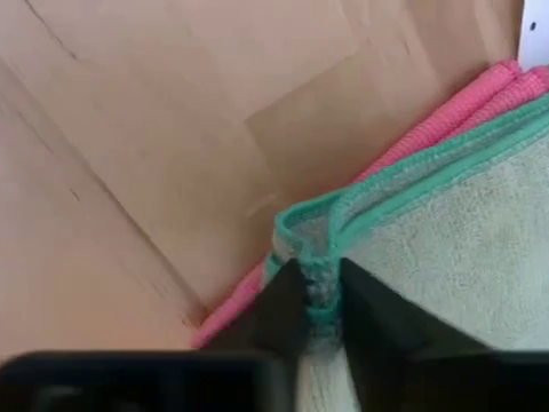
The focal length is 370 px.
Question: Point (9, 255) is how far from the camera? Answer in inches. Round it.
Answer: 4 inches.

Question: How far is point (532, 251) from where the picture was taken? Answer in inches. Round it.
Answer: 6 inches.

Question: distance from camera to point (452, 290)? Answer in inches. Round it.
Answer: 6 inches.

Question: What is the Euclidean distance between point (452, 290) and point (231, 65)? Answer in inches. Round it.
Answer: 5 inches.

